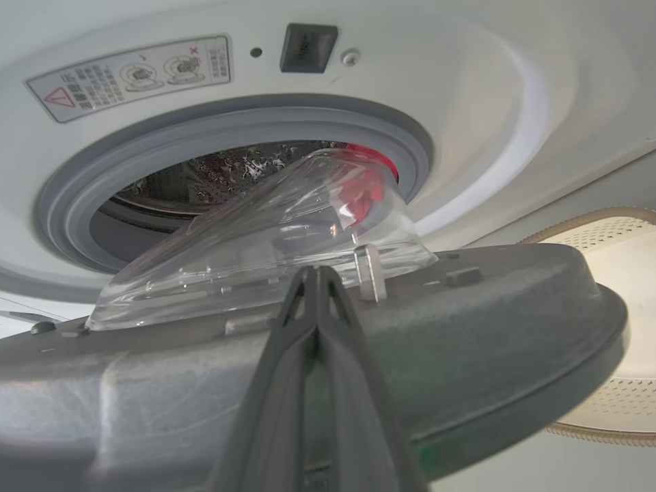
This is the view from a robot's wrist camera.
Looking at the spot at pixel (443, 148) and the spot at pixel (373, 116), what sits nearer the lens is the spot at pixel (373, 116).
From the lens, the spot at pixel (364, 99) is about 17.3 cm away.
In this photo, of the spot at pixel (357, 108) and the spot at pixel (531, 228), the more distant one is the spot at pixel (531, 228).
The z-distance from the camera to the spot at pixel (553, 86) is 17.0 cm.
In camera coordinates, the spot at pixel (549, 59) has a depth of 15.0 cm.
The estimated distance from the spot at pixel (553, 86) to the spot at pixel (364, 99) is 9.0 cm.
